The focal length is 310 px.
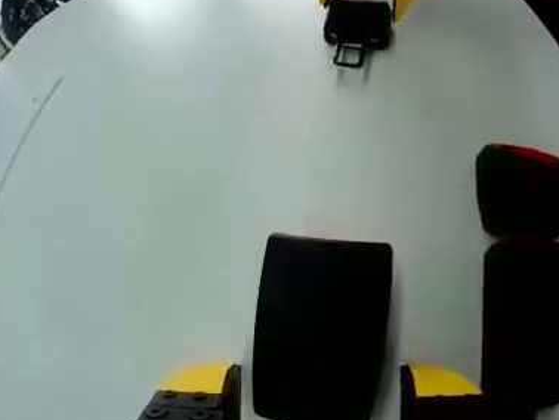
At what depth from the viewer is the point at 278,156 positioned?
0.568ft

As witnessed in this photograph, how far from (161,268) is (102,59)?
10.48 inches

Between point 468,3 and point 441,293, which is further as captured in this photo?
point 468,3

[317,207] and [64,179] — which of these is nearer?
[317,207]

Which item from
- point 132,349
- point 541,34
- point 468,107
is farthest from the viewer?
point 541,34

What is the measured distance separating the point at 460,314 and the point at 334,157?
103 millimetres

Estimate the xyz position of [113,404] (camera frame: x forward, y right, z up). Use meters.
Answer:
(0.128, -0.094, -0.103)

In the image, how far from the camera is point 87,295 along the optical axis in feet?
0.52

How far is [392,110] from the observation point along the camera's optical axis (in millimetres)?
175

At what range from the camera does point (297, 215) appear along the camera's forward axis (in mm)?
155

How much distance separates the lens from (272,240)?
12.1 cm

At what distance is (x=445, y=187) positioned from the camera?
147mm

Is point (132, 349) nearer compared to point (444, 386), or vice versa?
point (444, 386)

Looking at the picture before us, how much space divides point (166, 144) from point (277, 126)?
74mm

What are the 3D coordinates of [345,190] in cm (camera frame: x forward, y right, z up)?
(15.7, 3.3, 1.0)

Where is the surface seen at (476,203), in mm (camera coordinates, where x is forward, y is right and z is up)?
(140, 102, 4)

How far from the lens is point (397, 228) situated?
0.14 meters

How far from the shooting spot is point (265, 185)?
16.6 centimetres

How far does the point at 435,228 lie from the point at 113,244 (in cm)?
17.9

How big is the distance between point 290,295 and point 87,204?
6.32 inches

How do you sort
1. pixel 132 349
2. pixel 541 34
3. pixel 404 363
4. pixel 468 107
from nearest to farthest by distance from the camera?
pixel 404 363 < pixel 132 349 < pixel 468 107 < pixel 541 34

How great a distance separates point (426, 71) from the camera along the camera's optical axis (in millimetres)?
186

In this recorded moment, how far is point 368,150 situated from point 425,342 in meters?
0.10
